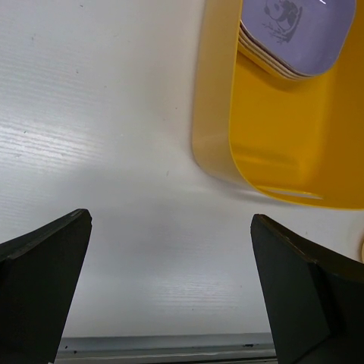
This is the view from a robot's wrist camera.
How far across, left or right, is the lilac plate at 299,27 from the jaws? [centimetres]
14.1 centimetres to the right
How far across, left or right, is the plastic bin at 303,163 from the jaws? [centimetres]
16.3 centimetres to the right
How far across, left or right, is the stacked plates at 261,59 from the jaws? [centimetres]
9.1 centimetres to the right
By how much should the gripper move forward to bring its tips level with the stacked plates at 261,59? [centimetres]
around 22.8 centimetres
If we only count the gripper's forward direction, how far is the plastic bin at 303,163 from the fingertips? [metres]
around 0.187 metres
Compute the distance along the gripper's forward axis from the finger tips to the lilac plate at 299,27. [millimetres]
around 281 millimetres
